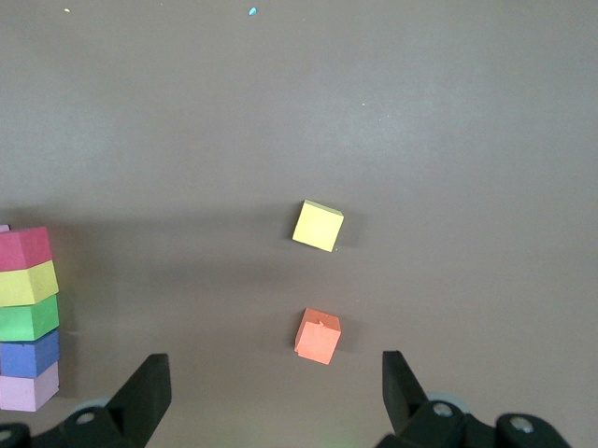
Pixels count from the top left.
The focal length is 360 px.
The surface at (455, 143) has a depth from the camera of 57.4 centimetres.
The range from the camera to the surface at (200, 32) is 55.6 centimetres.
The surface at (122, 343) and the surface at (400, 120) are 61.9 centimetres apart.
